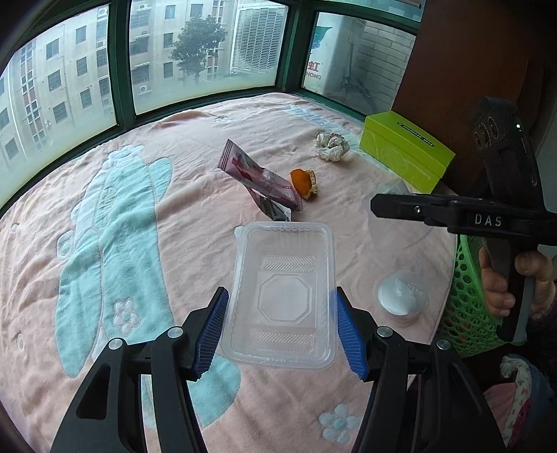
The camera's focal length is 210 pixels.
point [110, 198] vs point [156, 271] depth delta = 5.8cm.
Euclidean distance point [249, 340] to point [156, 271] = 14.9cm.
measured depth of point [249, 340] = 11.8cm.
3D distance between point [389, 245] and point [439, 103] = 42.4cm.
